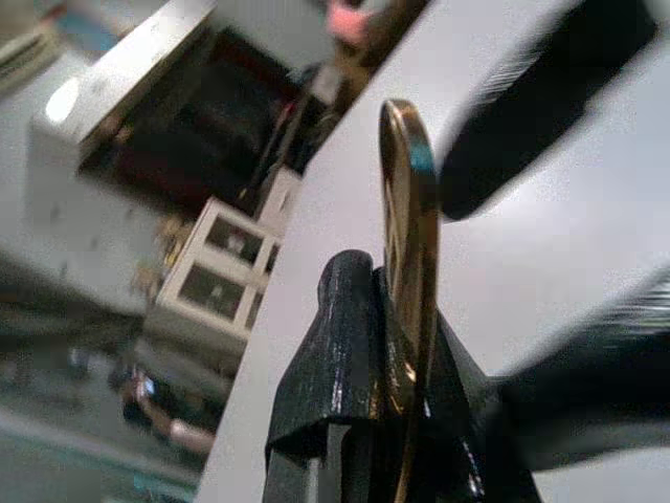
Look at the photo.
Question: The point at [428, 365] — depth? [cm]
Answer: roughly 6.1 centimetres

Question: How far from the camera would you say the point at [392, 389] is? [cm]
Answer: roughly 6.1 centimetres

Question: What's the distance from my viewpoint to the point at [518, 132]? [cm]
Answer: roughly 10.8 centimetres

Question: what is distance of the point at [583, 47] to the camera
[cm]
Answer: roughly 10.1 centimetres

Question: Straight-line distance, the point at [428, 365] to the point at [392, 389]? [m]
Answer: roughly 0.006 metres

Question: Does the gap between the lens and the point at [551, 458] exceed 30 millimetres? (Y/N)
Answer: Y

